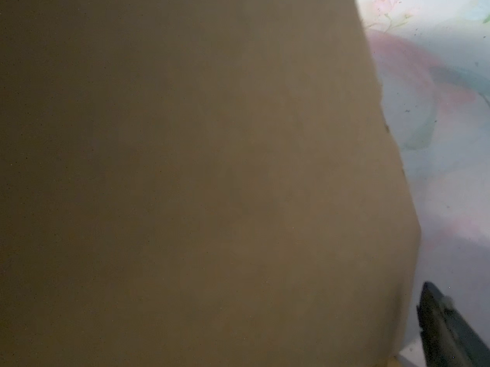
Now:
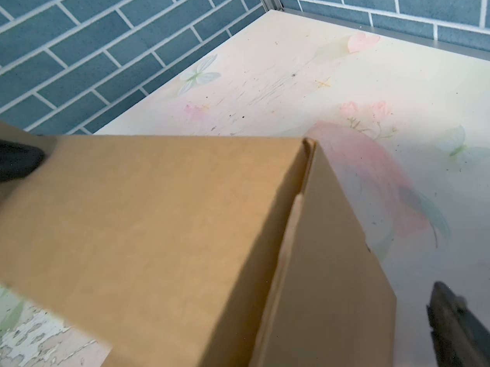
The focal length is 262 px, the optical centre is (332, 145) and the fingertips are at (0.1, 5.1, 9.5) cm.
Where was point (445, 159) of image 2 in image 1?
[479, 28]
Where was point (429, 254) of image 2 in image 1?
[485, 124]
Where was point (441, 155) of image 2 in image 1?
[472, 25]
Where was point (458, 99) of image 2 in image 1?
out of view
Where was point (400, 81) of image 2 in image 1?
out of view
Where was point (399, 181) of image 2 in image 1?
[427, 62]
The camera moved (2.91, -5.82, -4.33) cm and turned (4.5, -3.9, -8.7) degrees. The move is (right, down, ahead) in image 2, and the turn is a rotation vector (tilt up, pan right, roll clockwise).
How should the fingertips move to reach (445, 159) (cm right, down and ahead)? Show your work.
In image 1: (479, 28)
Lens distortion: small, but non-square pixels can throw off triangulation
Depth by eye ≈ 23.0 cm
Right of the camera = (x − centre x) × depth ÷ focal length = (445 − 332) × 23.0 ÷ 262 = 9.9 cm
Down from the camera = (y − centre y) × depth ÷ focal length = (159 − 145) × 23.0 ÷ 262 = 1.2 cm
From the fingertips = (right, down, depth) − fingertips = (9.9, 1.2, 23.0) − (0.1, 5.1, 9.5) = (9.8, -3.9, 13.5) cm
If I closed now, would that point be between the fingertips? no
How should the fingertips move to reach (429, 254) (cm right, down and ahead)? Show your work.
In image 1: (485, 124)
Lens distortion: small, but non-square pixels can throw off triangulation
Depth by eye ≈ 18.7 cm
Right of the camera ≈ 6.9 cm
Down from the camera ≈ 7.2 cm
From the fingertips = (right, down, depth) − fingertips = (6.9, 7.2, 18.7) − (0.1, 5.1, 9.5) = (6.8, 2.1, 9.2) cm
If I closed now, would that point be between the fingertips? no
